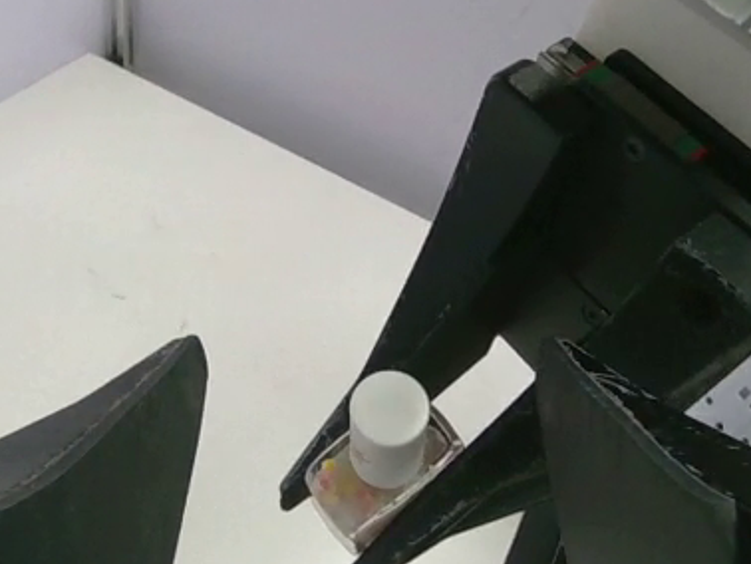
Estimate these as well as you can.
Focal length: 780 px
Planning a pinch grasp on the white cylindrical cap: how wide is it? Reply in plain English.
Somewhere near 1.6 centimeters.
